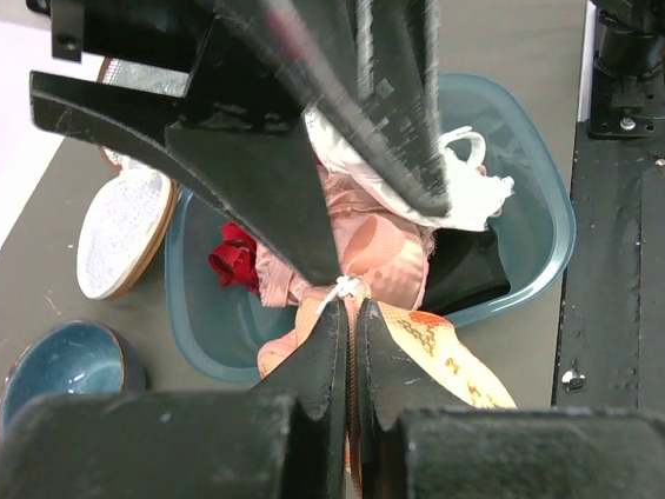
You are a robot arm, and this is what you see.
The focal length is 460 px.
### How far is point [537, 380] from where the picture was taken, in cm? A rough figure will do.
Around 38 cm

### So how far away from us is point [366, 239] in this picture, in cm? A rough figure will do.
Around 36 cm

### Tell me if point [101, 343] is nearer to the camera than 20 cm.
No

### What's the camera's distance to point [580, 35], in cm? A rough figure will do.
Around 52 cm

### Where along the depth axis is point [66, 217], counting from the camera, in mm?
Around 633 mm

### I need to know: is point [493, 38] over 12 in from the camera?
Yes

